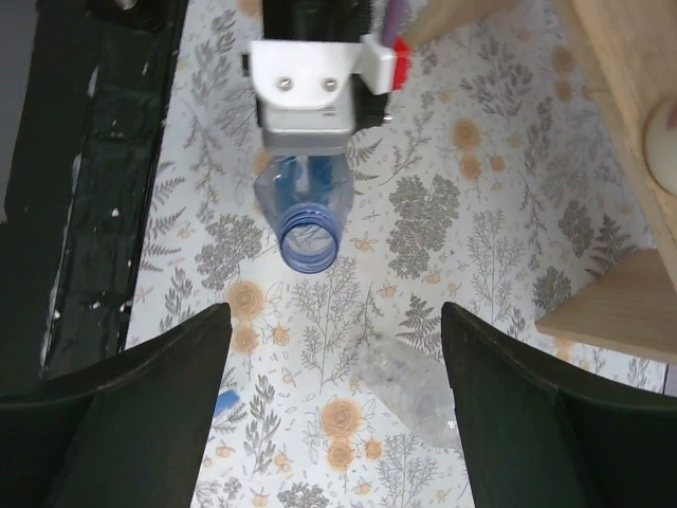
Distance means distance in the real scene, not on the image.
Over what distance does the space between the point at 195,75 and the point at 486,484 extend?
1.468 feet

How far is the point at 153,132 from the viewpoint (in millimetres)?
422

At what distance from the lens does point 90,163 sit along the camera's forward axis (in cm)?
40.6

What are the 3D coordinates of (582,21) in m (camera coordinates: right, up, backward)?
(0.170, 0.166, -0.287)

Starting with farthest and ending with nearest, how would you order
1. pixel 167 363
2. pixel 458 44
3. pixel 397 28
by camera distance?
pixel 458 44, pixel 397 28, pixel 167 363

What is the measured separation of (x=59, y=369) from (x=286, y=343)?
221mm

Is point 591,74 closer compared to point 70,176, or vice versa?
point 591,74

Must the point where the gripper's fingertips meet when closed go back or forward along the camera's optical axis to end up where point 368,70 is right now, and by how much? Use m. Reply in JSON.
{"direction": "forward", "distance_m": 0.026}

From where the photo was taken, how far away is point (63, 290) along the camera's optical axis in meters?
0.400

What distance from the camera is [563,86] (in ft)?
1.770

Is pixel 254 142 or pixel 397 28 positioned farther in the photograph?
pixel 254 142

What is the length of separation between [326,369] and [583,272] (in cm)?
36.4

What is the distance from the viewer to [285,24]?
0.772 ft

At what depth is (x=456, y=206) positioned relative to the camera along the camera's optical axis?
50.1cm

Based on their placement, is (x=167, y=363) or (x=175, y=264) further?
(x=175, y=264)

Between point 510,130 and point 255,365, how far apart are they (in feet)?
1.370

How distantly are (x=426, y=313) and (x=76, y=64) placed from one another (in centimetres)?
45.1

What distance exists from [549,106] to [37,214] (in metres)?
0.599

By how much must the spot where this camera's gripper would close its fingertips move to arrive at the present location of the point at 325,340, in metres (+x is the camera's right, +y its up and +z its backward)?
(-0.014, -0.071, -0.313)

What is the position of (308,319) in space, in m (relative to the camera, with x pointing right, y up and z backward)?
(-0.034, -0.066, -0.458)

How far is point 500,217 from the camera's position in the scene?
516 millimetres

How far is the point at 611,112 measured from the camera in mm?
300

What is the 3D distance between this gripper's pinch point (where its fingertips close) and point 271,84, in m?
0.103

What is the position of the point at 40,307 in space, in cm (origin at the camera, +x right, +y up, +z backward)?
(-28.6, -4.7, -39.5)

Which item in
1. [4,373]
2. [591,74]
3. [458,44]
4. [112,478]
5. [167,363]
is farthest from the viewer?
[458,44]

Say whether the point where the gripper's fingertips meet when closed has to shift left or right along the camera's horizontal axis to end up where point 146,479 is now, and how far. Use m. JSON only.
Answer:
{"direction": "left", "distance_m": 0.038}

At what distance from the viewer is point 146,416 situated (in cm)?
8.4
